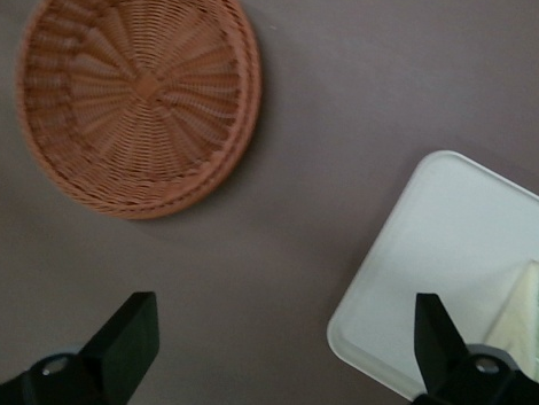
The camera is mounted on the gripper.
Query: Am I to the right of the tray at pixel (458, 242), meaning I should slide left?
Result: No
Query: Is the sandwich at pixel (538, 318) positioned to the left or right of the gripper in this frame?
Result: Right
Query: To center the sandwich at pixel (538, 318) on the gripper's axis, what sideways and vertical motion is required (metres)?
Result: Right 0.237 metres, down 0.163 metres
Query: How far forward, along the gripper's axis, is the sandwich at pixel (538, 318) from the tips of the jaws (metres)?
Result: Around 0.270 metres
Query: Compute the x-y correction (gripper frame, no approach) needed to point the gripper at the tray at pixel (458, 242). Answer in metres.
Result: Right 0.162 metres, down 0.095 metres
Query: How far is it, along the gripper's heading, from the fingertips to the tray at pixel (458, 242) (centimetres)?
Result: Around 31.1 centimetres
